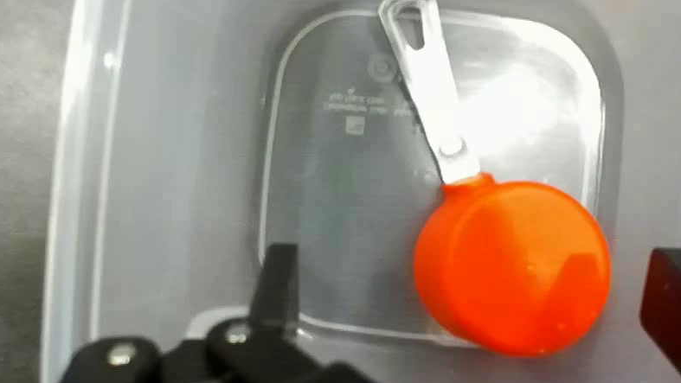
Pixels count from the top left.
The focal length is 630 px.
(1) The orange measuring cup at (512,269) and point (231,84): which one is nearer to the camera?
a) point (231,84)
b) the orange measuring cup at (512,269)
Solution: b)
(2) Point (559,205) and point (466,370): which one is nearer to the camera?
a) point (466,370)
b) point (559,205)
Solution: b)
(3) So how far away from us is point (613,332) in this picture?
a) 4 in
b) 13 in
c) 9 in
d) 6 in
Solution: c)
